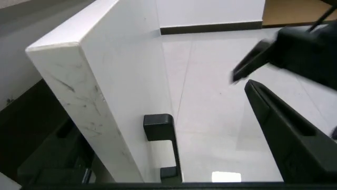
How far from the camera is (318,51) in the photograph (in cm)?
16.8

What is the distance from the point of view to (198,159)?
0.764 m

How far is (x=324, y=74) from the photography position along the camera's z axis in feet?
0.561

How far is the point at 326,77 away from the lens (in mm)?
171

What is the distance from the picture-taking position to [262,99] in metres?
0.106

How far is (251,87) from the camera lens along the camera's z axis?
11.9 centimetres

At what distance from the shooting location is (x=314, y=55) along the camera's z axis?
171 mm
